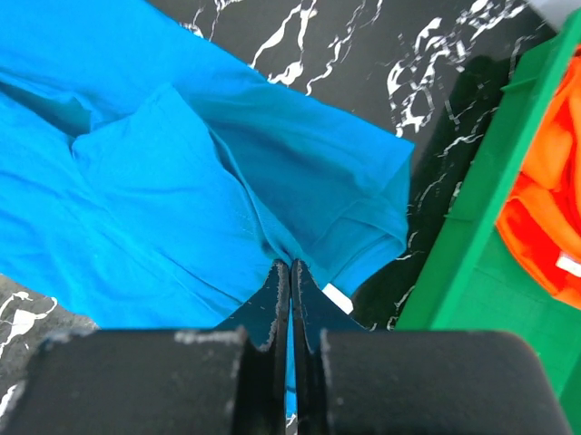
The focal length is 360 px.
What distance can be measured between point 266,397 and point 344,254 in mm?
248

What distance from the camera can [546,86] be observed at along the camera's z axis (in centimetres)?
26.0

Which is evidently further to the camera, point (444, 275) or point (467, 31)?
point (467, 31)

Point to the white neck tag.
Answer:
(337, 297)

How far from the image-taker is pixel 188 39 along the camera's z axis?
0.251 metres

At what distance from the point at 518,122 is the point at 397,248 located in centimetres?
13.6

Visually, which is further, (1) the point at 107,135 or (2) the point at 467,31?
(2) the point at 467,31

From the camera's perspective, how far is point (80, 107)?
23.7cm

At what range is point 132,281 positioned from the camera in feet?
0.849

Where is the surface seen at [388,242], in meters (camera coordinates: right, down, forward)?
(0.080, 0.018, 0.302)

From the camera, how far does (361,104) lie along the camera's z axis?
0.292 meters

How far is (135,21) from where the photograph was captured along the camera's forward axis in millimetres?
244

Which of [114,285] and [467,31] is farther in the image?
[467,31]

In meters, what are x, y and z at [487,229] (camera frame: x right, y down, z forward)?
(0.142, 0.006, 0.260)

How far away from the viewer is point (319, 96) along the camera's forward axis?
0.283 meters

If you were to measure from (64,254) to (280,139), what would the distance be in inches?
6.86

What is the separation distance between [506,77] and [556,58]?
0.201ft

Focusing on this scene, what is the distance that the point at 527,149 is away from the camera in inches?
10.24
